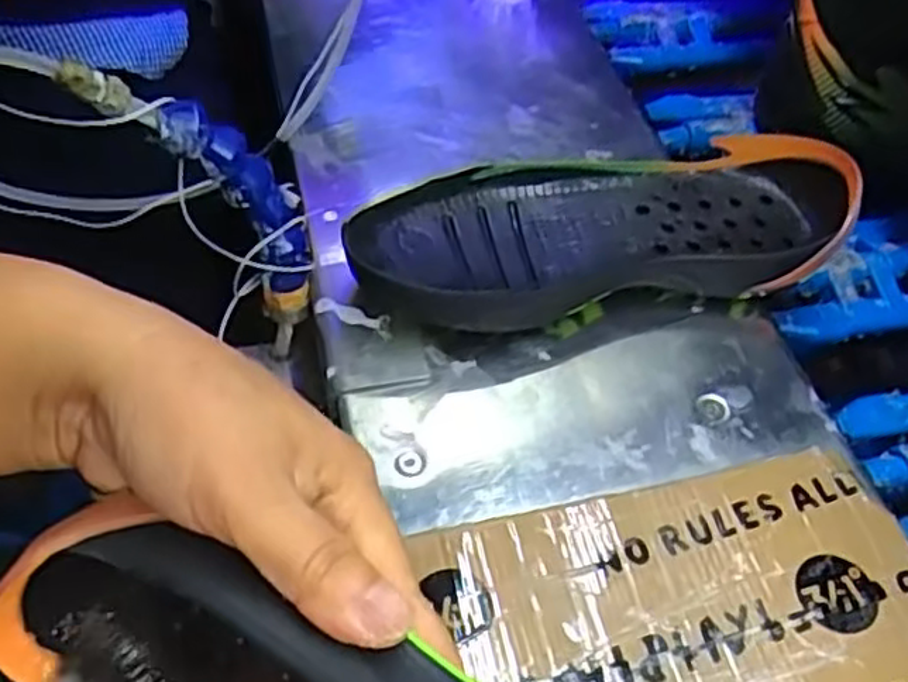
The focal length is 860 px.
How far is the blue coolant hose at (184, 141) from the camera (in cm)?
40.2
